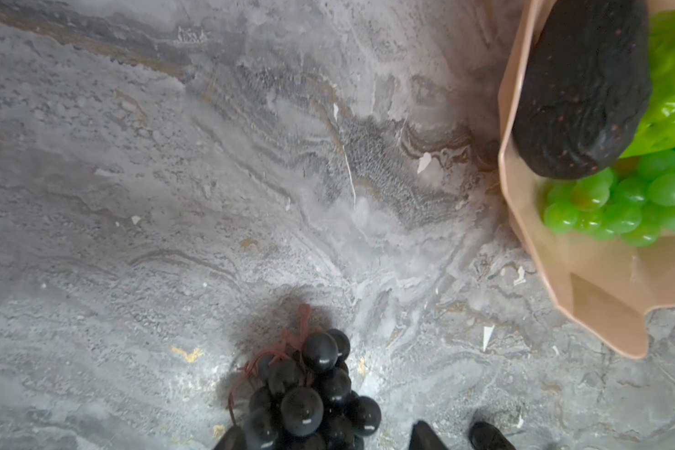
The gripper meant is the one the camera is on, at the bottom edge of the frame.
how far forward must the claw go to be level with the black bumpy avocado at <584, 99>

About 103 millimetres

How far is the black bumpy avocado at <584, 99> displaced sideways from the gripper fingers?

Right by 126 millimetres

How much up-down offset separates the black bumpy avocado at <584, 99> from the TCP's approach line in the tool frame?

Up by 88 millimetres

